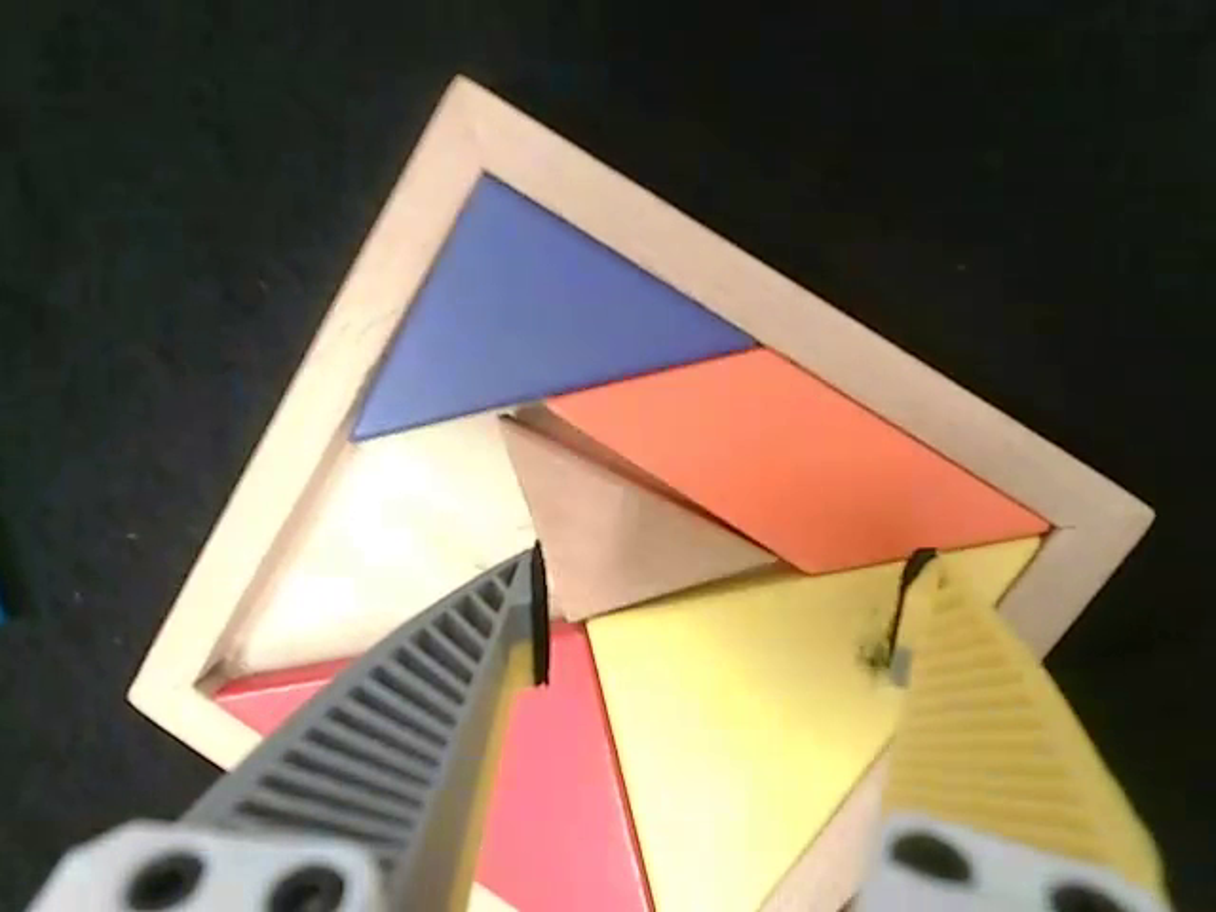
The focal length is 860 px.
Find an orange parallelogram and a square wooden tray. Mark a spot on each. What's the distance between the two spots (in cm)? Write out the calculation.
Orange parallelogram: at (798, 458), depth: about 13.5 cm
Square wooden tray: at (627, 211), depth: about 13.1 cm
Offset across the image: about 4.6 cm
Depth offset = 13.5 - 13.1 = 0.4 cm
Total distance = sqrt(offset across the image^2 + depth offset^2) = sqrt(4.6^2 + 0.4^2) = 4.6 cm
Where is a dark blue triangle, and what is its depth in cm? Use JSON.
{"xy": [534, 314], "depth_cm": 13.9}
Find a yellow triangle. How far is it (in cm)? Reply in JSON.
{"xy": [741, 743], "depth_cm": 14.4}
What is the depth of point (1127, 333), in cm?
12.7
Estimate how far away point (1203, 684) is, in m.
0.13
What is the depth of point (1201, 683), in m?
0.13
